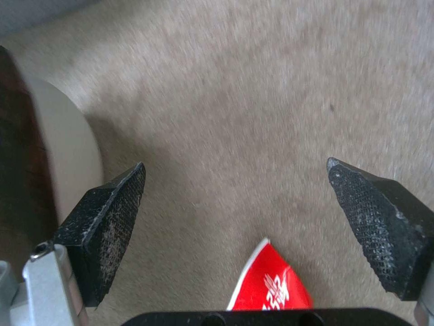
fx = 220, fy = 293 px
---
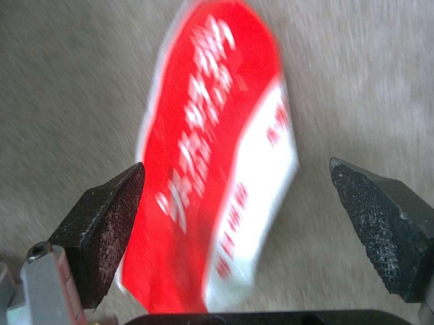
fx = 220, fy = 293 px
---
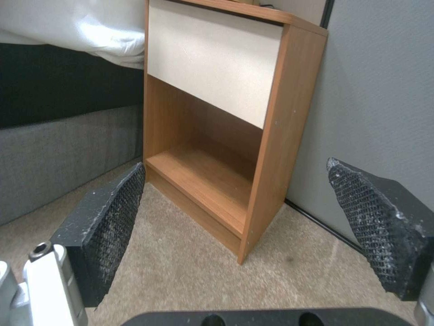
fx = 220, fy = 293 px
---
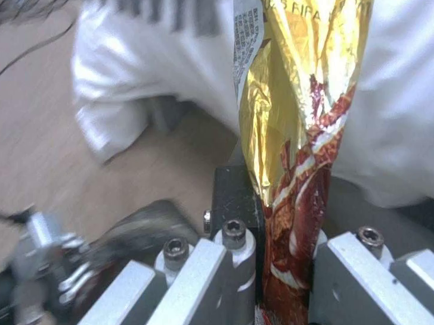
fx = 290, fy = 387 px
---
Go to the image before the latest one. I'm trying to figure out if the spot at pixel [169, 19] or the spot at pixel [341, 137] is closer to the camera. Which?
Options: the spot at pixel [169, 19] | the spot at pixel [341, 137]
the spot at pixel [169, 19]

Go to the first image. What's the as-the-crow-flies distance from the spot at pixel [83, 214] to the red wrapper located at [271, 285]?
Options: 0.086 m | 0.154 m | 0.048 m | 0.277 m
0.154 m

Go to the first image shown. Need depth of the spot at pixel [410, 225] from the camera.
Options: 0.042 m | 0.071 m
0.071 m

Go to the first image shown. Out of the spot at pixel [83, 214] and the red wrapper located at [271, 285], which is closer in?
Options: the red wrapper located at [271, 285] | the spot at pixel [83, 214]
the spot at pixel [83, 214]

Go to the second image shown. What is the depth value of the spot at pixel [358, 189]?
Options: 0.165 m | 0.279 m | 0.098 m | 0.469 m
0.098 m

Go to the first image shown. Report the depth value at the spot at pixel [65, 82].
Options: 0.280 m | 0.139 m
0.280 m

